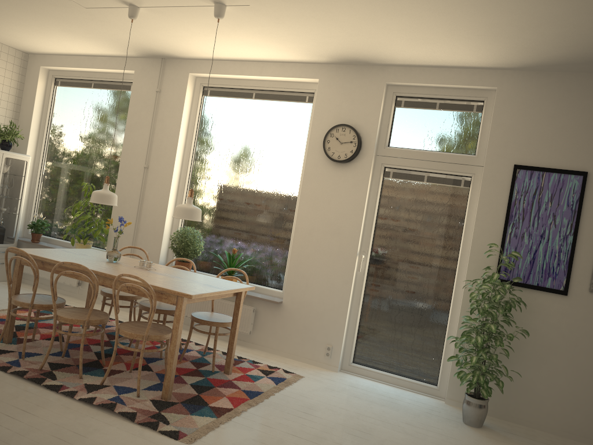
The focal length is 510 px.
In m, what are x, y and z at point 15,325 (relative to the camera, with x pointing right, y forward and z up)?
(-2.53, 4.62, -0.96)

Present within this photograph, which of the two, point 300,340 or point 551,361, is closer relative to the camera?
point 551,361

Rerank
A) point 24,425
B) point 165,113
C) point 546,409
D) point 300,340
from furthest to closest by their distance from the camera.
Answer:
point 165,113 > point 300,340 > point 546,409 > point 24,425

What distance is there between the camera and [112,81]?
633 centimetres

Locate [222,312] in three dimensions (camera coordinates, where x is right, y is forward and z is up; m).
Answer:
(-0.75, 5.22, -0.95)

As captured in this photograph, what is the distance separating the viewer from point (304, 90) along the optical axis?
5275 millimetres

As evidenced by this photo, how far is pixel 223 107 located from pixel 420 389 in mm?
3524

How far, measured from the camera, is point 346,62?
4.89m

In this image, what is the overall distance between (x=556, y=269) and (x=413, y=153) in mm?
1551

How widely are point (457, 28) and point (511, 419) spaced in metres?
3.11

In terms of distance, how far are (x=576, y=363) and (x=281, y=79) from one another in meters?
3.71

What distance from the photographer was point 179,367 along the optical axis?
4212 mm

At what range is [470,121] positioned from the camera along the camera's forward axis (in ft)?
15.0

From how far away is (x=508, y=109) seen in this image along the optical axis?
4.36 meters

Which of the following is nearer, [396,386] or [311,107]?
[396,386]

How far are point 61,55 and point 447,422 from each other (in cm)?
604

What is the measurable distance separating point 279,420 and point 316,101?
298cm

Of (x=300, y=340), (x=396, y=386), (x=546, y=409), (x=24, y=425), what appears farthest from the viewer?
(x=300, y=340)

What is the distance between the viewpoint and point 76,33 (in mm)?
5372

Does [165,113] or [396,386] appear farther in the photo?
[165,113]

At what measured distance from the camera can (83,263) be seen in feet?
13.1

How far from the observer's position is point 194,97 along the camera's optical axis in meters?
5.80

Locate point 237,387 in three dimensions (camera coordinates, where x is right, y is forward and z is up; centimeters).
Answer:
(-46, 394, -130)
